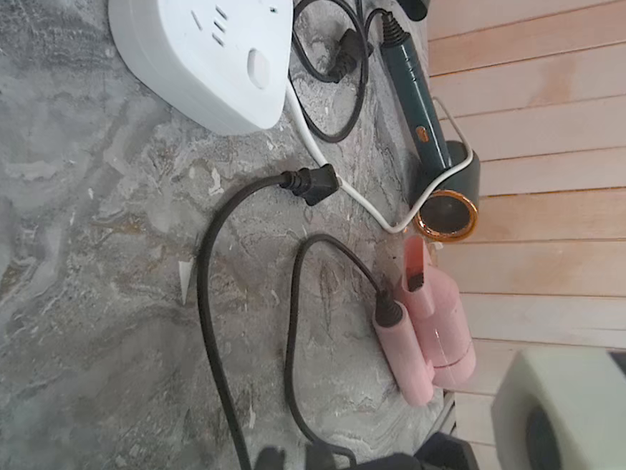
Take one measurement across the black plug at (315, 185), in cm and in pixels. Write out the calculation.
Real size ≈ 3.6 cm
Endpoints: (285, 189), (339, 182)
Size in the image = sqrt((339 - 285)^2 + (189 - 182)^2) = 54 px
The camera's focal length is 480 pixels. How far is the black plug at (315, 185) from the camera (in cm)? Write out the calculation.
Depth = focal length * real size / size in the image = 480 * 3.6 / 54 = 32.0 cm
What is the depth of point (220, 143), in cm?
24.9
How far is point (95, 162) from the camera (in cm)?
18.0
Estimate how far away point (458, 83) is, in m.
0.74
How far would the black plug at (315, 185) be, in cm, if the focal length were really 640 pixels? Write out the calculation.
Depth = focal length * real size / size in the image = 640 * 3.6 / 54 = 42.7 cm
